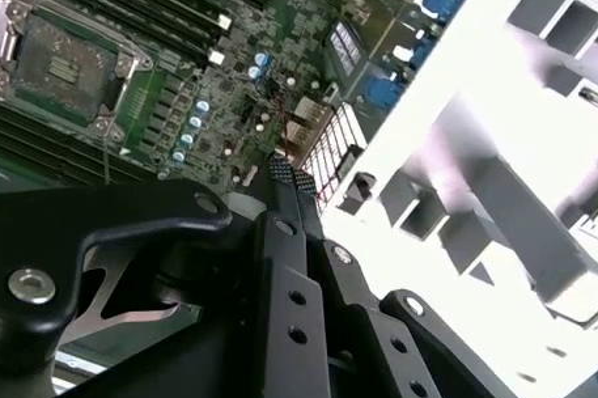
Side to side, the width of the processor chip at column 64, row 70 is about 6.0 cm.
